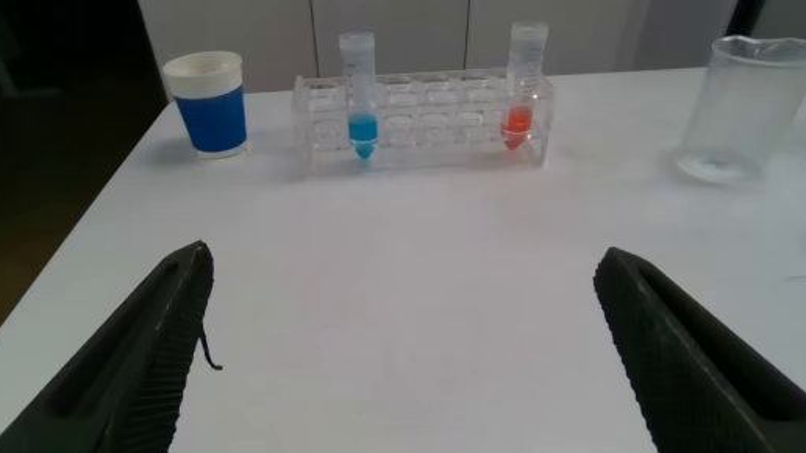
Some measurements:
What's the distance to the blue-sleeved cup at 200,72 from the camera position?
The depth is 20.6 in.
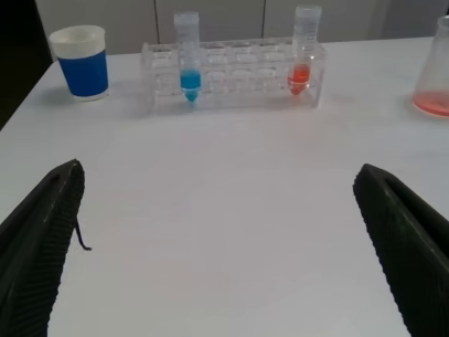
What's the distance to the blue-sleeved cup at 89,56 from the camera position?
The depth is 19.4 in.
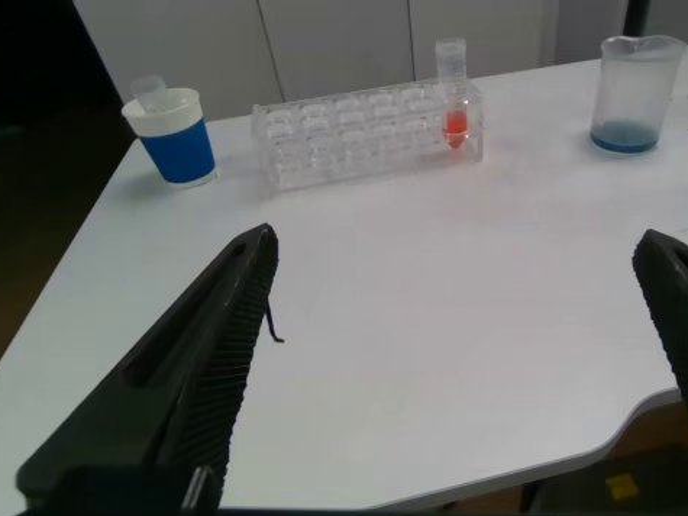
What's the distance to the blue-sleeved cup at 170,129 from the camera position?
The depth is 18.9 in.
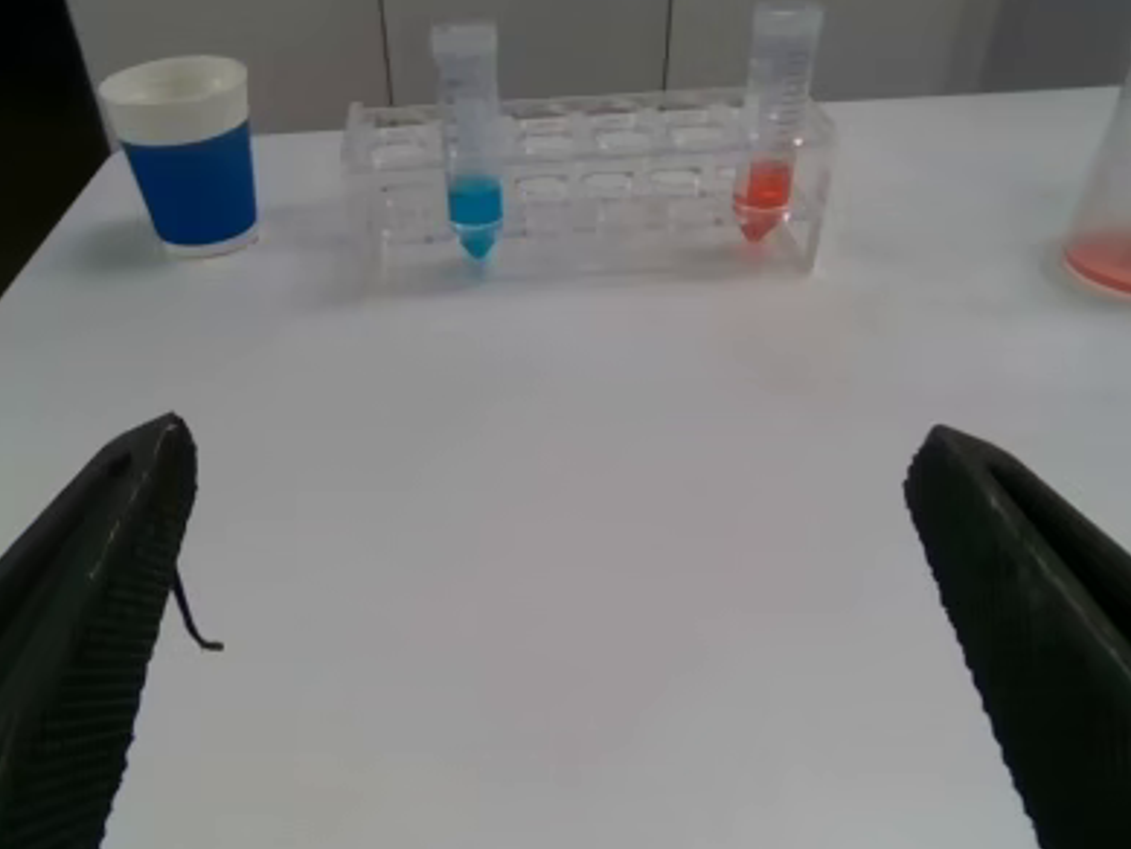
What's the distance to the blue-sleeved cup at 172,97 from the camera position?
The depth is 20.4 in.
